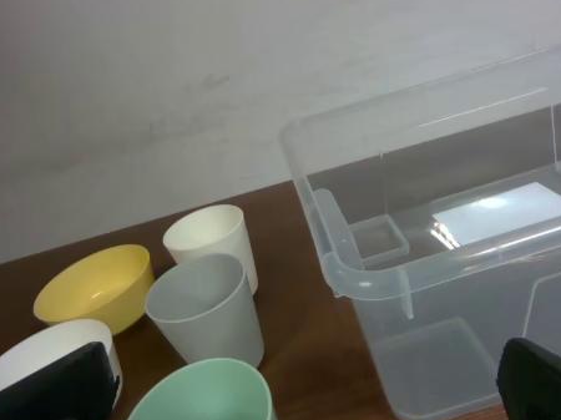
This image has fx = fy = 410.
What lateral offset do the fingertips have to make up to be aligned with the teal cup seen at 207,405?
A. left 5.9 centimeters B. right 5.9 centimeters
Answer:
A. left 5.9 centimeters
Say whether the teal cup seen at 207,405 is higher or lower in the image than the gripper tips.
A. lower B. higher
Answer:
A. lower
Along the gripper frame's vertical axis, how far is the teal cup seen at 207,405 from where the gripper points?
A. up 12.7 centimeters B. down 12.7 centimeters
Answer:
B. down 12.7 centimeters
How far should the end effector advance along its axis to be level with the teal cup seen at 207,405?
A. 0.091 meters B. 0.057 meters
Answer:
A. 0.091 meters
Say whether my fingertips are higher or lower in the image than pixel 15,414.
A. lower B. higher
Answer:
B. higher
